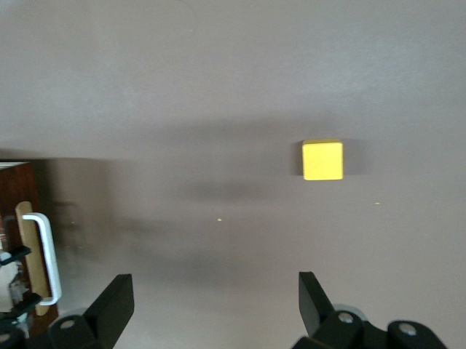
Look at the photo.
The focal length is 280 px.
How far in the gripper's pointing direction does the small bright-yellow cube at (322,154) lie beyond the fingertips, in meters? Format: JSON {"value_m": 0.212}
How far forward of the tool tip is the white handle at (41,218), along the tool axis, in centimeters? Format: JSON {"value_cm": 28.7}
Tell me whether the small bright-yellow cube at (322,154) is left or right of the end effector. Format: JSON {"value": "right"}
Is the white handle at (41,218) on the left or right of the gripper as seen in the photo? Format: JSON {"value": "left"}
